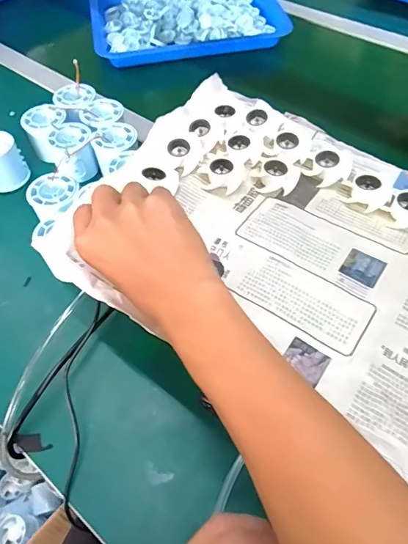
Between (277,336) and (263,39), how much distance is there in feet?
1.96

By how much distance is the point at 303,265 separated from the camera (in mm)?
338

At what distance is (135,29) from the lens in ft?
2.40

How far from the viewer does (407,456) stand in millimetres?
253

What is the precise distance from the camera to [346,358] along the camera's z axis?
0.960 feet

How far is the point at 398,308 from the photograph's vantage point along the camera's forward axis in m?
0.31

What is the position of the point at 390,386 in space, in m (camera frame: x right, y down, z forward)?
(0.126, 0.077, 0.280)

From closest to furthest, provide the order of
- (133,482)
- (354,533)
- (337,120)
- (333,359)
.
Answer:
(354,533)
(333,359)
(133,482)
(337,120)

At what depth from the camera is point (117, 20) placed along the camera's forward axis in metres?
0.75

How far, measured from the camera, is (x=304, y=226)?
0.36 m

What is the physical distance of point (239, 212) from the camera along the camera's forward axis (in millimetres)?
376

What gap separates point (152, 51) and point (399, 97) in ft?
1.67

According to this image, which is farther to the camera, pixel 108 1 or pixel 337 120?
pixel 337 120

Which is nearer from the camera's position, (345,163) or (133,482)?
(133,482)

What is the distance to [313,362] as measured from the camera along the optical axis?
0.959 feet

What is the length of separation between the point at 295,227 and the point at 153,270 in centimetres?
15.1

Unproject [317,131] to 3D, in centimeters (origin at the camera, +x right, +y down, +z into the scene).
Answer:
(11.6, -14.4, 42.6)

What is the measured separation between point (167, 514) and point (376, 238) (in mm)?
281

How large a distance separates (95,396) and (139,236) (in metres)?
0.18

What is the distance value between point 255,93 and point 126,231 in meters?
0.70

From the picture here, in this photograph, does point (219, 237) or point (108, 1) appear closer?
point (219, 237)

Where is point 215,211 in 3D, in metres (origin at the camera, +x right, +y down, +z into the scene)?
(0.010, -0.055, 0.378)

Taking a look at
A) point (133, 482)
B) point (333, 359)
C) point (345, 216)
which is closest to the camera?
point (333, 359)
